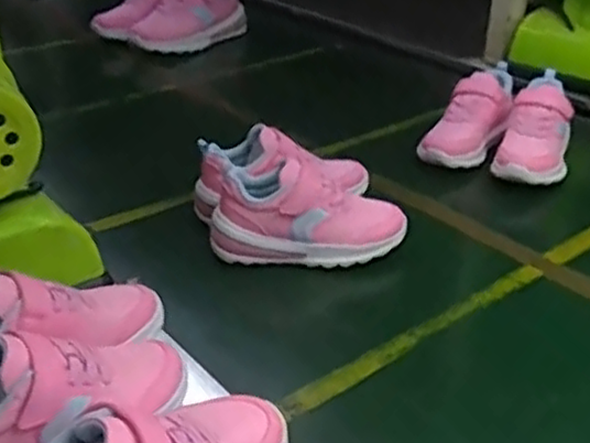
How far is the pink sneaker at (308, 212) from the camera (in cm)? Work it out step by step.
Edge pixels: (211, 213), (407, 223)
Physical span across the view: about 20.0 cm
Span in the image = sqrt((407 - 211)^2 + (223 - 213)^2) = 196 px
Focal length: about 770 px
Depth = focal length * physical span / span in the image = 770 * 20.0 / 196 = 78.6 cm
